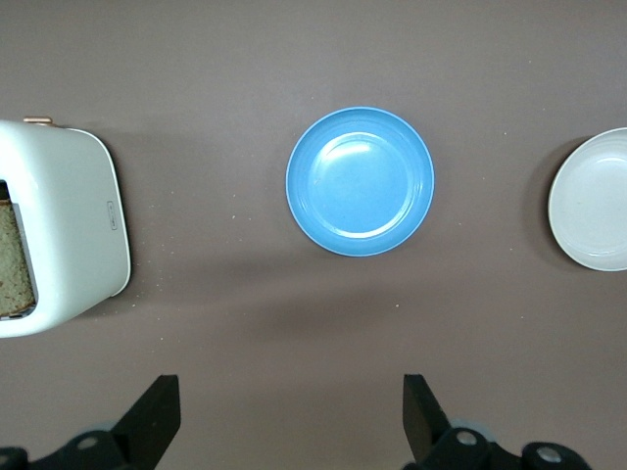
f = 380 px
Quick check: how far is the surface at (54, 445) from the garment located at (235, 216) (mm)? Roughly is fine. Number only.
not in this picture
